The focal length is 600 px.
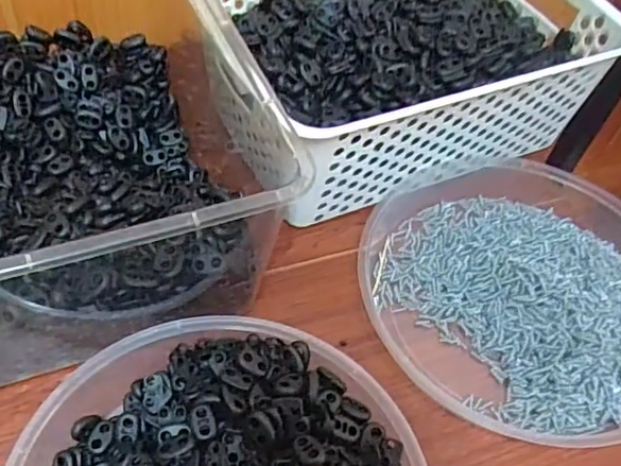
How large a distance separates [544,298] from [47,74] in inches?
15.95

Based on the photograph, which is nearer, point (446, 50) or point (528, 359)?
point (528, 359)

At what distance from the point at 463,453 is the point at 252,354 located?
0.155m

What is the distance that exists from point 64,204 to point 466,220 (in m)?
0.305

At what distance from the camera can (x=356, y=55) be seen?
49.2 cm

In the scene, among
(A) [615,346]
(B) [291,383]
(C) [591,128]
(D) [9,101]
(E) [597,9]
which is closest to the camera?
(B) [291,383]

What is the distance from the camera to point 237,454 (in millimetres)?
315

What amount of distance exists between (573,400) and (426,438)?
3.93 inches

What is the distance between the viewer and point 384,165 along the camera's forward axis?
0.455m

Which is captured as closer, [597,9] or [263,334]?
[263,334]

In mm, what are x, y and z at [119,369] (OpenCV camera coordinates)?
(-124, 89, 379)

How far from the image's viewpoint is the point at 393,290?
448mm

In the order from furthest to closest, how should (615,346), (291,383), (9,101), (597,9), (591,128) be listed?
(591,128) > (597,9) > (9,101) > (615,346) > (291,383)

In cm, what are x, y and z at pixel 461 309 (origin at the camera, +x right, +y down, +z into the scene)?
(10.8, 5.6, 43.8)

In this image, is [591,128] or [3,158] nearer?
[3,158]

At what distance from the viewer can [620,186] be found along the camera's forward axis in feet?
3.845

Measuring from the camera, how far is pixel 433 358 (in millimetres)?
418

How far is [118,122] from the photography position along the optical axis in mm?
480

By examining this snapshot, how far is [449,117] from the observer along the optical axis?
44.3 cm

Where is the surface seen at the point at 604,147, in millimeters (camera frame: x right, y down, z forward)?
(525, -150, 1133)

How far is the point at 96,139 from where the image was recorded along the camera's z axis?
46.7cm

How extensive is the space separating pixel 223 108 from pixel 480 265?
0.246 metres

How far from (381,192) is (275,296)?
0.392ft
